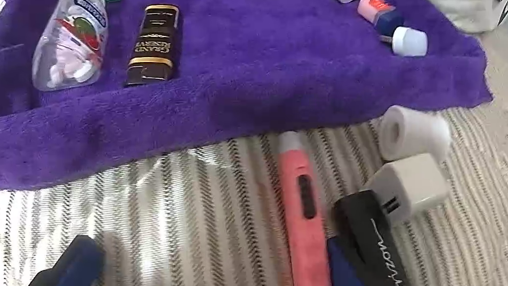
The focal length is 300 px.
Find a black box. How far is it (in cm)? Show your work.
Position in the image: (153, 47)
Endpoints: (135, 43), (179, 49)
Apparent size = sqrt((179 - 135)^2 + (49 - 43)^2) = 44 px
Physical size ≈ 2.5 cm
Depth = focal length * physical size / apparent size = 300 * 2.5 / 44 = 17.0 cm
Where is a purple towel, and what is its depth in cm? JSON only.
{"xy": [225, 71], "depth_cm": 11.7}
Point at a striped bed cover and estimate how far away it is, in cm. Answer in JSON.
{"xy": [166, 219], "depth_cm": 12.3}
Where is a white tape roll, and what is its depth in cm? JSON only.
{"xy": [412, 135], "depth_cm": 11.8}
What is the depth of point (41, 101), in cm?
14.5
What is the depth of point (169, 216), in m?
0.123
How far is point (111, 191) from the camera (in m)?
0.128
